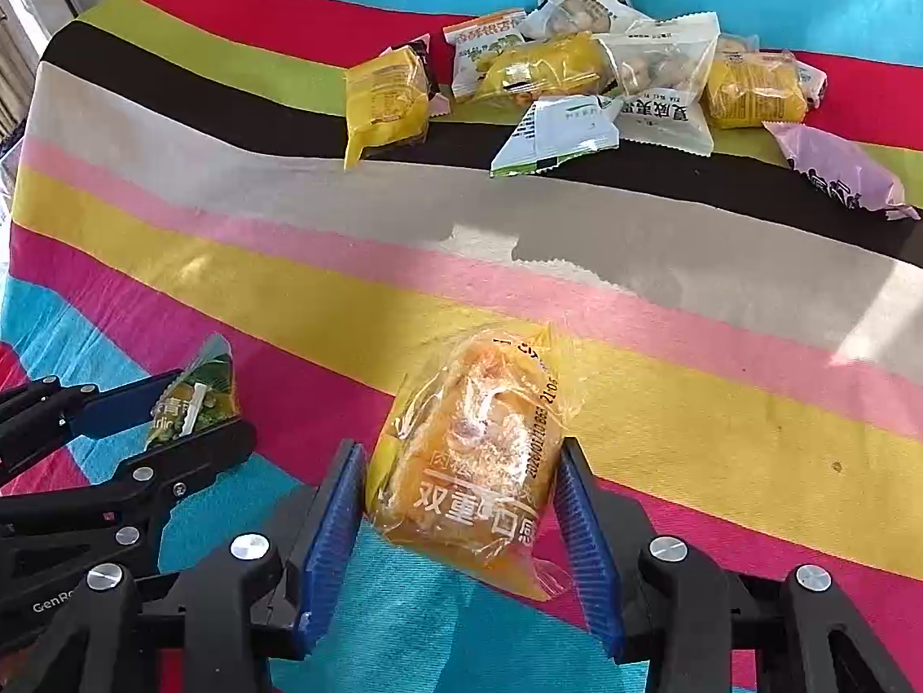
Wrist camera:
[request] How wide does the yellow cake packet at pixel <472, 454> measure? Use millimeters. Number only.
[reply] 42
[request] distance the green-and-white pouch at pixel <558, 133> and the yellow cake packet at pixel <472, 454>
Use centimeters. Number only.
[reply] 15.5
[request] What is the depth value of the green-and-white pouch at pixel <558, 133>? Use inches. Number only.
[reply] 8.1
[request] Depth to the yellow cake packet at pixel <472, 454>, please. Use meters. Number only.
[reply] 0.105
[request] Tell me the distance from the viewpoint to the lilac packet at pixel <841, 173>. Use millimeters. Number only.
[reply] 166
